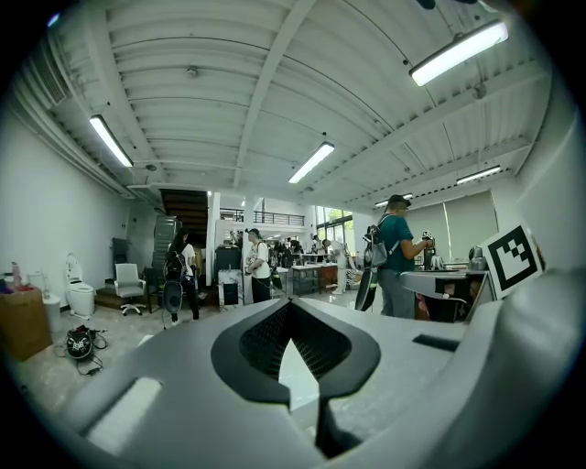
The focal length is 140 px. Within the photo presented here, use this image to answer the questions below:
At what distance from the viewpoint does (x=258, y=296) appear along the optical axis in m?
2.114

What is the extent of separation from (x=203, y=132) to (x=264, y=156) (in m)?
1.034

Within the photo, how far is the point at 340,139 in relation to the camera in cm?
180.0

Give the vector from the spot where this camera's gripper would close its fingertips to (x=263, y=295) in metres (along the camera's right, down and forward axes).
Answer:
(-0.485, 0.989, 2.011)

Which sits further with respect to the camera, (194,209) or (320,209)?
(320,209)

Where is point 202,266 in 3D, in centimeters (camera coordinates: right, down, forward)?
(-204.8, 78.3, 279.1)

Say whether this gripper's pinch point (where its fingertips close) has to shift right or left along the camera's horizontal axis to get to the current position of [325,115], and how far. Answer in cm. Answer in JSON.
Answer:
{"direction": "right", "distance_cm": 40.4}

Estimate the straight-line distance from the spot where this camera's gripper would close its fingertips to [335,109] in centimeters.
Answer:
198.0

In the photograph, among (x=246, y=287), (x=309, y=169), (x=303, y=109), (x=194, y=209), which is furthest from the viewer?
(x=194, y=209)

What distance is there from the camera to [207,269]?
276.4cm

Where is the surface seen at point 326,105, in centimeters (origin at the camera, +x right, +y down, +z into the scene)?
(39.5, -146.4, 124.1)

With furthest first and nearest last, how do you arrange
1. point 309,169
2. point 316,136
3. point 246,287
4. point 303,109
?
point 246,287 → point 309,169 → point 316,136 → point 303,109

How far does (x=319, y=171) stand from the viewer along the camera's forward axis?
2.751 metres

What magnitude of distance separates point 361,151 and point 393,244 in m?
1.830

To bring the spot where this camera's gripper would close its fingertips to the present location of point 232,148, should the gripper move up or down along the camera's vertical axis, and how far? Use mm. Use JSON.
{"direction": "up", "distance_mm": 1401}

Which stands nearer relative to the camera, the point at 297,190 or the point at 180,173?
the point at 180,173

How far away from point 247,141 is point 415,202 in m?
5.495

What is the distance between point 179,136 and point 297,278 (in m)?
3.833

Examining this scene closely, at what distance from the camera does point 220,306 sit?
2.221 metres

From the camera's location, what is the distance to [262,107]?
126.1 cm

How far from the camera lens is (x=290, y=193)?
3.727 m

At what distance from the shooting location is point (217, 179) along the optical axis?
2.758m

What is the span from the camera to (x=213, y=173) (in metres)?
2.574

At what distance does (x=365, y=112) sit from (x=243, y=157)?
72.70 inches

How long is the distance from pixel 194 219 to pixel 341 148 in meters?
3.992

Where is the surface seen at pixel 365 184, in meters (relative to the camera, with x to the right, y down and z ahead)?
(1.909, -1.236, 3.238)

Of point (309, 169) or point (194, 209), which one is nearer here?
point (309, 169)
